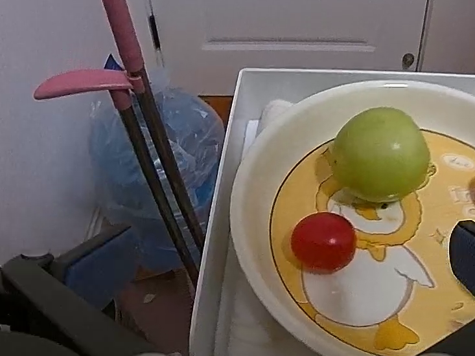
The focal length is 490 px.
**Question:** If the camera panned left, would the red tomato at (324, 239)'s distance from the centre of the view grow?
**Answer:** Yes

**Question:** Looking at a transparency of this image from the side where it reads correctly, is the red tomato at (324, 239) to the left or right?
**Answer:** Right

